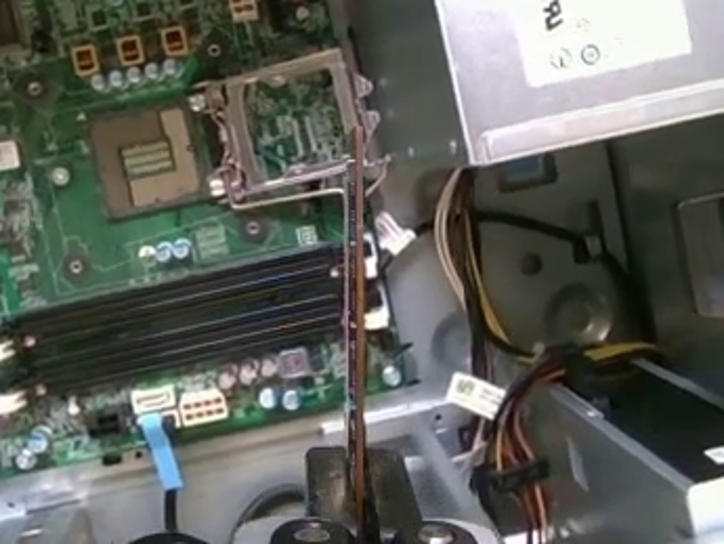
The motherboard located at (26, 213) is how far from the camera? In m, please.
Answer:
Roughly 0.331 m.
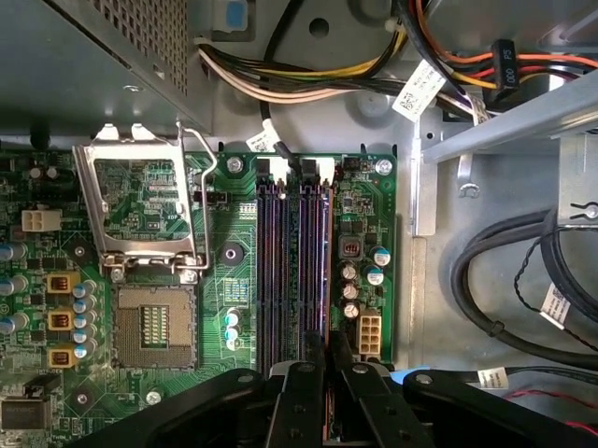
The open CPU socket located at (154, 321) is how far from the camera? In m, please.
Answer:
Roughly 0.182 m.
